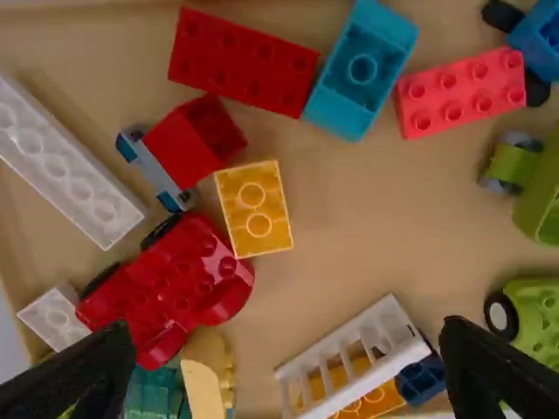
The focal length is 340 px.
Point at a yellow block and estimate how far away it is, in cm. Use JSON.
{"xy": [254, 210], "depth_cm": 17.9}
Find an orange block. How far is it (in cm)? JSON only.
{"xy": [371, 401], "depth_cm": 21.7}
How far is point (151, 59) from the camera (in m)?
0.174
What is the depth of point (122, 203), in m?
0.183
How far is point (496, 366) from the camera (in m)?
0.070
